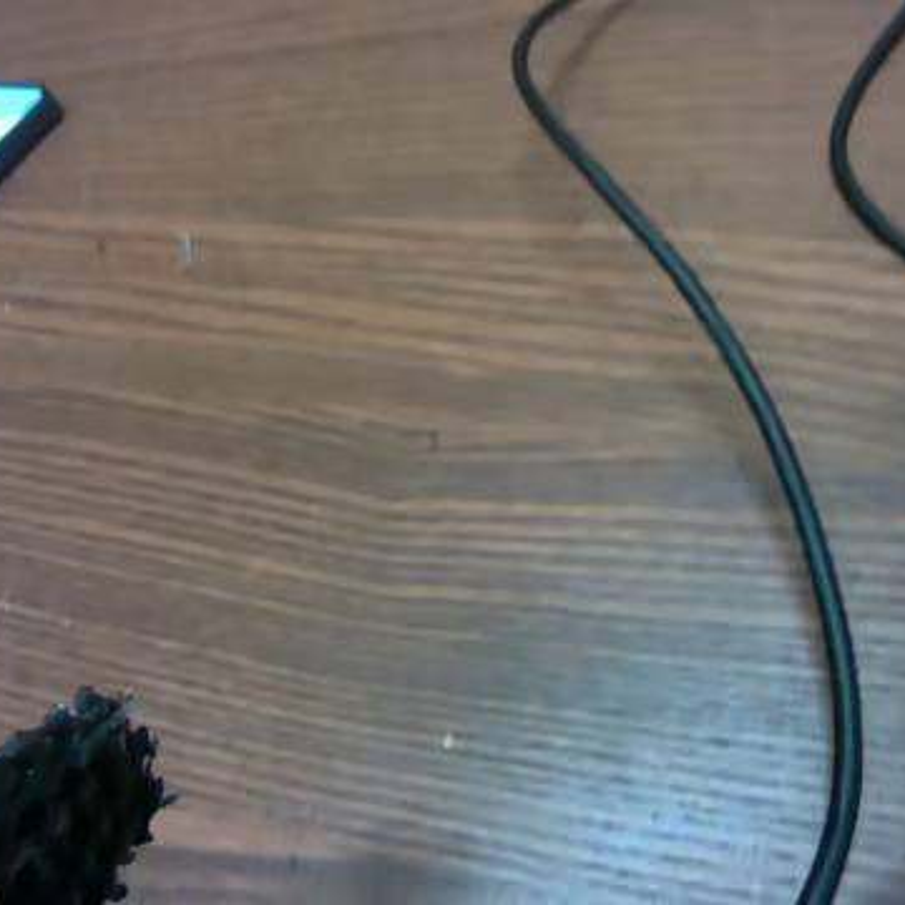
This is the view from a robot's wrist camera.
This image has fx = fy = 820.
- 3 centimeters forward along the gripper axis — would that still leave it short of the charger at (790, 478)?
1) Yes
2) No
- 1)
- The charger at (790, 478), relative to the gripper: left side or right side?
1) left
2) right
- 2)
